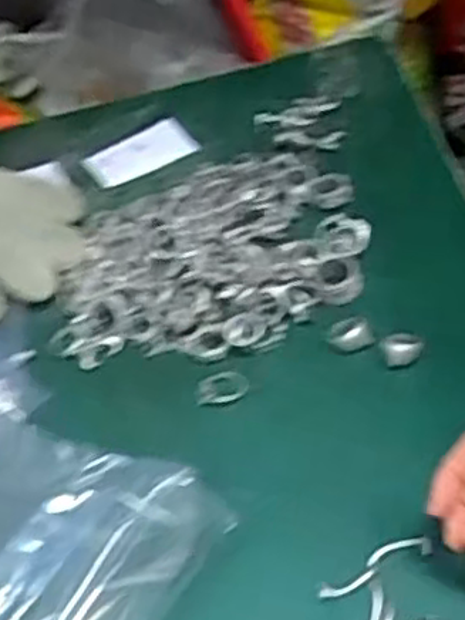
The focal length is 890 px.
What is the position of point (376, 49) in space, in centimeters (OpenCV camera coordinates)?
(11.8, -21.2, 74.4)

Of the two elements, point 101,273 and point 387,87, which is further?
point 387,87

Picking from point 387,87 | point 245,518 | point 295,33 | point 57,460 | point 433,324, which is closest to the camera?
point 57,460

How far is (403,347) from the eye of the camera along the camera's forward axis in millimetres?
501

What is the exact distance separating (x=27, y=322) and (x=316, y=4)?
111.6cm

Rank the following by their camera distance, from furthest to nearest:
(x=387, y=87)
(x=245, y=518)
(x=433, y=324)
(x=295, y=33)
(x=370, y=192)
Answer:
(x=295, y=33), (x=387, y=87), (x=370, y=192), (x=433, y=324), (x=245, y=518)

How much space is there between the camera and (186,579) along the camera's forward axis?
40.4cm

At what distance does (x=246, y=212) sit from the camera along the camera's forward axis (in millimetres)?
615

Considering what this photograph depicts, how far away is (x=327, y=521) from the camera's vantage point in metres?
0.44

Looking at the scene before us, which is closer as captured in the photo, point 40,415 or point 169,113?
point 40,415

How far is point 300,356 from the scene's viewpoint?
20.47 inches

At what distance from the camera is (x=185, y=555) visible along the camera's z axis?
40.9 cm

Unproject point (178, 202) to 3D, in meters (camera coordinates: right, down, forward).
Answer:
(-0.038, -0.075, 0.633)

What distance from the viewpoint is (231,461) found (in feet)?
1.57

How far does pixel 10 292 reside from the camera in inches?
22.91

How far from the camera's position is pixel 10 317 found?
0.58 meters

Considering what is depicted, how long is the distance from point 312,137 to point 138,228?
14.6 cm

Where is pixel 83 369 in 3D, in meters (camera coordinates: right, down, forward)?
(-0.092, 0.037, 0.546)

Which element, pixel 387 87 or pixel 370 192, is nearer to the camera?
pixel 370 192

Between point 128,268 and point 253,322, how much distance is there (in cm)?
11.2

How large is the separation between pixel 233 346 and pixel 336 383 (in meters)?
0.07

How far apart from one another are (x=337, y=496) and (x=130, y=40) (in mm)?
1261

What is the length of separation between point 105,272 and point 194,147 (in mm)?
143
